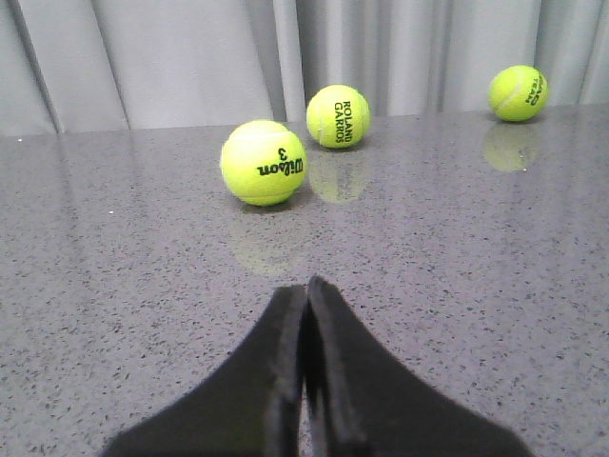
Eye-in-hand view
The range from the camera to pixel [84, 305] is 27.2 centimetres.
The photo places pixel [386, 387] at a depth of 7.2 centimetres.
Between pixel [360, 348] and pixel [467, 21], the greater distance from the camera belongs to pixel [467, 21].
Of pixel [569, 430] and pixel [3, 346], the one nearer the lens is pixel [569, 430].
